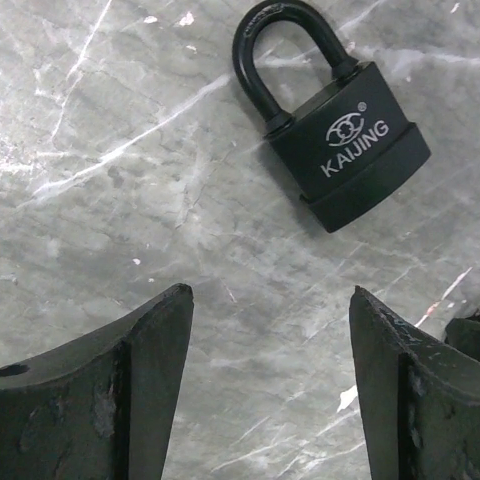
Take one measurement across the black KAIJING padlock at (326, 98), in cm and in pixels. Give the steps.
Real span ≈ 5.1 cm
Opposite edges: (266, 138), (375, 66)
Span in the image = √((375 − 266)² + (138 − 66)²) = 131 px
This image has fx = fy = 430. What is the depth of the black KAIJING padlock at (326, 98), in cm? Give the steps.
Distance = focal length × real span ÷ span in the image = 430 × 5.1 ÷ 131 = 16.7 cm
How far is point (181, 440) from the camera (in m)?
0.238
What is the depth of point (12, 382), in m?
0.066
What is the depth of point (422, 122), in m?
0.205
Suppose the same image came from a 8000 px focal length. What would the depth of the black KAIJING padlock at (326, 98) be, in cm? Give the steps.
Distance = focal length × real span ÷ span in the image = 8000 × 5.1 ÷ 131 = 311.5 cm
